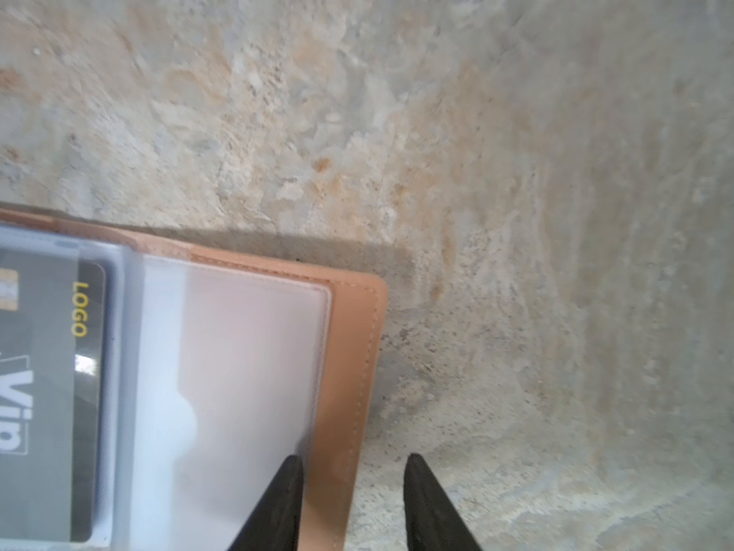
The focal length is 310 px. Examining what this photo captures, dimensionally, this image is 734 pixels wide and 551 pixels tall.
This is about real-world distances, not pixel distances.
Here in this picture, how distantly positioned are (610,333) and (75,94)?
0.646ft

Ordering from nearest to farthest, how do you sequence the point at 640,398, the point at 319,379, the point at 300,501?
the point at 300,501
the point at 319,379
the point at 640,398

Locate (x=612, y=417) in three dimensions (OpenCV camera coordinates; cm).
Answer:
(9.9, 5.4, 12.8)

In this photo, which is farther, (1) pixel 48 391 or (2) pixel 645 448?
(2) pixel 645 448

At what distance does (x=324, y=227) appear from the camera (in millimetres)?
104

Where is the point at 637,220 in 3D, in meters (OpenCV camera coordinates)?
(0.099, -0.019, 0.120)

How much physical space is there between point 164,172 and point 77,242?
31 millimetres

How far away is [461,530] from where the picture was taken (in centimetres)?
6.4

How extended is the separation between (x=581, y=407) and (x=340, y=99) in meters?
0.140

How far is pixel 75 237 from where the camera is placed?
90 mm

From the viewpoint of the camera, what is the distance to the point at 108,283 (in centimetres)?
8.9

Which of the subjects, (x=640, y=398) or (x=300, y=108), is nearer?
(x=300, y=108)

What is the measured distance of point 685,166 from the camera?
0.121 meters

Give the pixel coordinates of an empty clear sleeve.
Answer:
(247, 357)

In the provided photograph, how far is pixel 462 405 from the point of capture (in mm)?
118

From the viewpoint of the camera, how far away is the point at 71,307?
0.286ft

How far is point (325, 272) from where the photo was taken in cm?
10.3

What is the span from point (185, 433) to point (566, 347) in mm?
142
